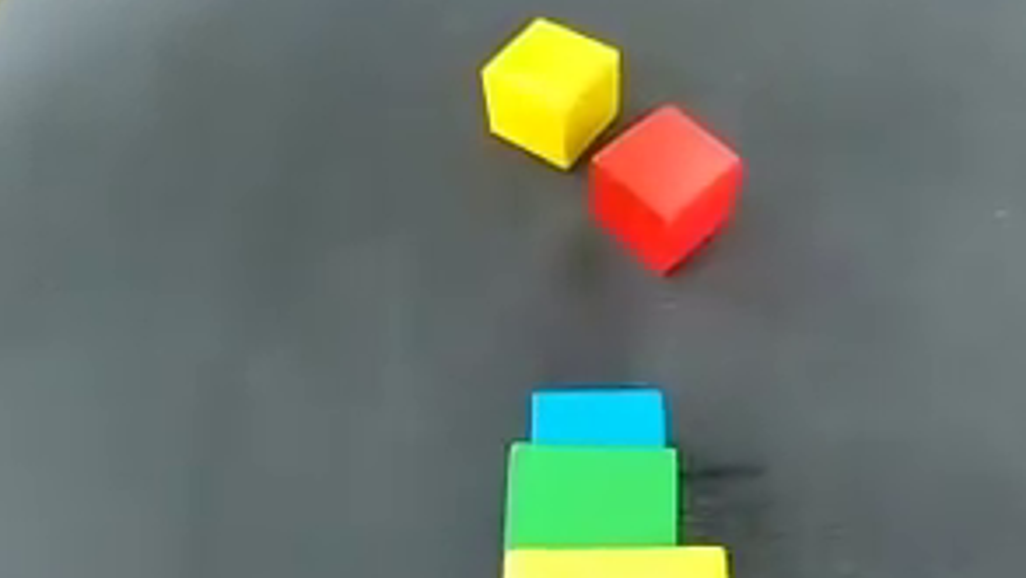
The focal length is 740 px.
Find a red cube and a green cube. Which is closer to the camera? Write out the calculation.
Red cube: pixel (663, 183), depth ≈ 19.0 cm
Green cube: pixel (576, 495), depth ≈ 12.7 cm
Compare the depths: 12.7 < 19.0
Answer: green cube
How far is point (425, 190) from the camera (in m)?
0.222
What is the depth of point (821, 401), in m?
0.198
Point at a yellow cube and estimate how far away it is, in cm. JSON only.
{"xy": [555, 78], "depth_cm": 20.4}
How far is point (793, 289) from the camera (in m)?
0.211
